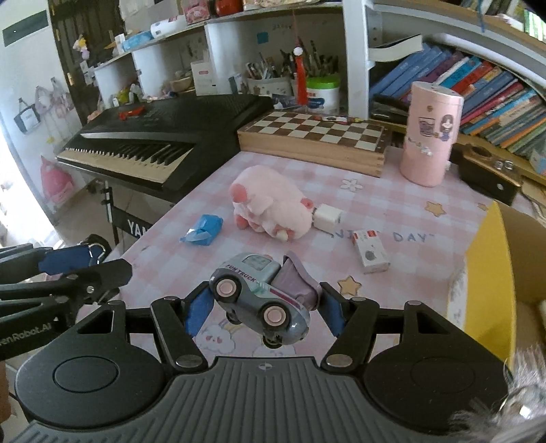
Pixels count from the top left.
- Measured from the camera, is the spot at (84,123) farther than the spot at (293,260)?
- yes
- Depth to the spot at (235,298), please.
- 11 cm
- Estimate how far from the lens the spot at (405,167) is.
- 37 cm
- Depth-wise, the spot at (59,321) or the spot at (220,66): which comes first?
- the spot at (59,321)
